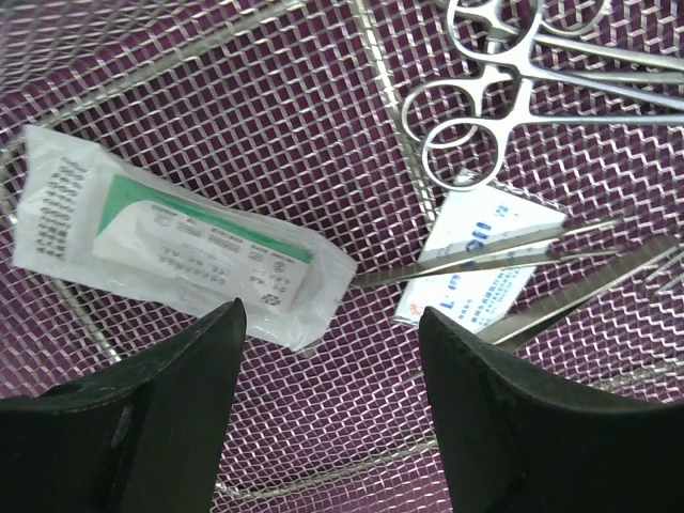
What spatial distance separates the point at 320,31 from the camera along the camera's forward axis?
0.466 ft

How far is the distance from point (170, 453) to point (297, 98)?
11.9 cm

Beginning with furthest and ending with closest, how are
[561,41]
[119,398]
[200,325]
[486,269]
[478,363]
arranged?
[486,269]
[561,41]
[200,325]
[478,363]
[119,398]

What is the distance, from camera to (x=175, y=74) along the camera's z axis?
146 millimetres

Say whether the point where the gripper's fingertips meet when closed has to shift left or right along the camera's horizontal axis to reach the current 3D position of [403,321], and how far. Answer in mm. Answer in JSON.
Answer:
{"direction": "right", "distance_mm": 32}

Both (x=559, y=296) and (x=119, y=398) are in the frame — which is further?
(x=559, y=296)

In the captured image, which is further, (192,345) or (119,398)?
(192,345)

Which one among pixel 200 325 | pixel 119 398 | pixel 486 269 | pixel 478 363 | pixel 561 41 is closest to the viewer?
pixel 119 398

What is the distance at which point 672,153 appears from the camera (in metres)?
0.16

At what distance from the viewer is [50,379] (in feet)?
0.65

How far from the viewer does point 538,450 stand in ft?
0.20

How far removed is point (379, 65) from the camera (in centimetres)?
14.7

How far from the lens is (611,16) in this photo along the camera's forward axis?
0.14 m

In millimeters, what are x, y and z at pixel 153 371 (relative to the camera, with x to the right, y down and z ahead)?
(-36, 23, 84)

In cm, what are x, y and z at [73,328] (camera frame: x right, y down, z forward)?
(-11.8, 3.1, 18.7)

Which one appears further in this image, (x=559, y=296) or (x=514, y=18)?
(x=559, y=296)

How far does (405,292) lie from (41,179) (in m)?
0.15

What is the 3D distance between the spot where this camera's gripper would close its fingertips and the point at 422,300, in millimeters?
50

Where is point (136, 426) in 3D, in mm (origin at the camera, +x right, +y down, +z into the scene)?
(-33, 28, 69)

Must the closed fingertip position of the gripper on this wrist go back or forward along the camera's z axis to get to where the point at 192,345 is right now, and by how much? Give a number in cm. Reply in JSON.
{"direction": "back", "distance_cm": 4.9}

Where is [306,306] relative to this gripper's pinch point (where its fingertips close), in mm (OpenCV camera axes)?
(-10, 1, 28)

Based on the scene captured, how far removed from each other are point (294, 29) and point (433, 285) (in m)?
0.11

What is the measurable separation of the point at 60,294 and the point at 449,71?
7.17 inches

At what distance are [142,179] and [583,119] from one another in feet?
0.53

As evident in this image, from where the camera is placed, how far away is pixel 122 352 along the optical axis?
194 millimetres

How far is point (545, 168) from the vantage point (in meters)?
0.16

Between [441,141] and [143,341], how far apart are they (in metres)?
0.15
